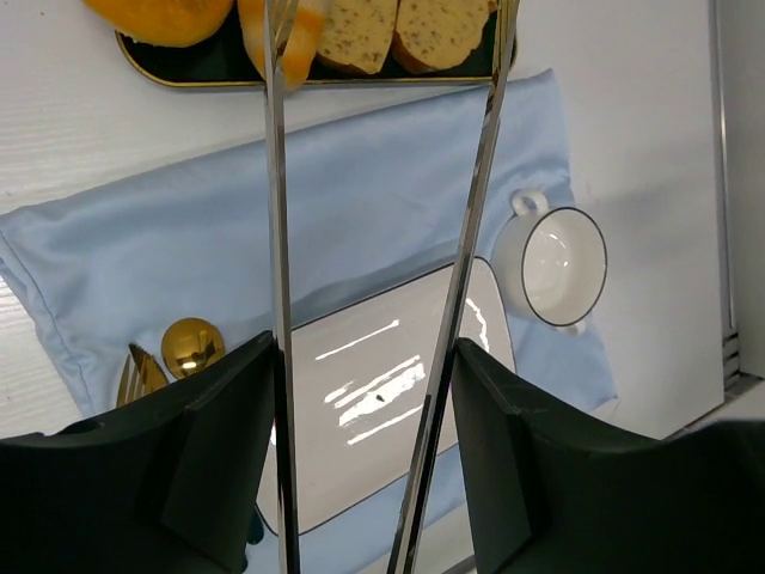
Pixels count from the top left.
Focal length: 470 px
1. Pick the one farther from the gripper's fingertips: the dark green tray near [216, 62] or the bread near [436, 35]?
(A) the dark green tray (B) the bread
B
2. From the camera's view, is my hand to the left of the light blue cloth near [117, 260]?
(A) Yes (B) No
B
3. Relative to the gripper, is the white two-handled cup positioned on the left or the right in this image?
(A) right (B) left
A
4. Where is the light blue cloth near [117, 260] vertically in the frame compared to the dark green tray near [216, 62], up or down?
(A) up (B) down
B
